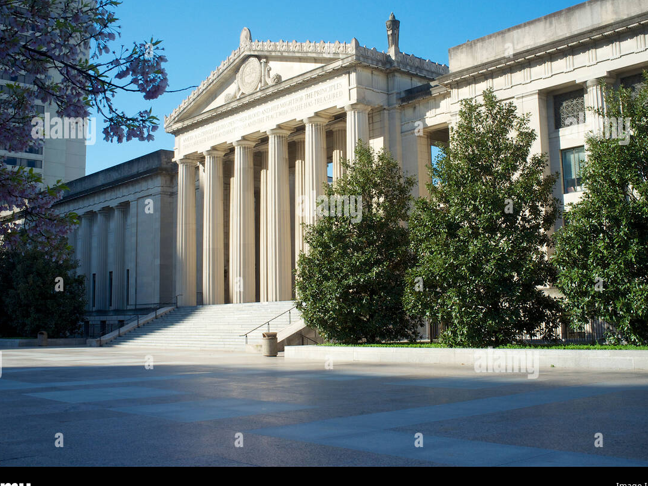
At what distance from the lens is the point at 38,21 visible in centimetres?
810

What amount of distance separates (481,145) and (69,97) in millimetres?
17852

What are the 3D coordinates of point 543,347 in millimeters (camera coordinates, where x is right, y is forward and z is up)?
(6742, 20608, -3223)

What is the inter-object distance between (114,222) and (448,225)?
45558 mm

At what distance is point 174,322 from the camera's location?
44.5 m

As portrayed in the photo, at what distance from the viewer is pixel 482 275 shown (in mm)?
22017

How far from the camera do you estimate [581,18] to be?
29.7 m

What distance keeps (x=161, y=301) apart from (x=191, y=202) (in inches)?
380

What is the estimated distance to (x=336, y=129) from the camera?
43817mm

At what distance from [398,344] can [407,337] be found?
0.90m

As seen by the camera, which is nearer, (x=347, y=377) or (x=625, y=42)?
(x=347, y=377)

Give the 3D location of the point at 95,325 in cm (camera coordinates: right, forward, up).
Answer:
(-2015, 5948, -724)

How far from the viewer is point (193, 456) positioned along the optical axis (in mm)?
7317

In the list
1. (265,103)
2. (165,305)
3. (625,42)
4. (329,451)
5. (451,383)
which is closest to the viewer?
(329,451)

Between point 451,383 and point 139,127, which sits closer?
point 139,127

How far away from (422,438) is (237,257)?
3682cm

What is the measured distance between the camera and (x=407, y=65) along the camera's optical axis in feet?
132

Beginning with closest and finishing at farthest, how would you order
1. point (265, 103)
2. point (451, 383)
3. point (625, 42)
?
point (451, 383) → point (625, 42) → point (265, 103)

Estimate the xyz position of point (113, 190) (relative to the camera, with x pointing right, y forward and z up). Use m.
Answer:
(-19.38, 61.93, 4.81)

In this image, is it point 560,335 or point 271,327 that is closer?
point 560,335

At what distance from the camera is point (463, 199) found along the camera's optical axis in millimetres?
23147

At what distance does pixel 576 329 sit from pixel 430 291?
5.05 metres

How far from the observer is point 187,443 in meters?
8.12
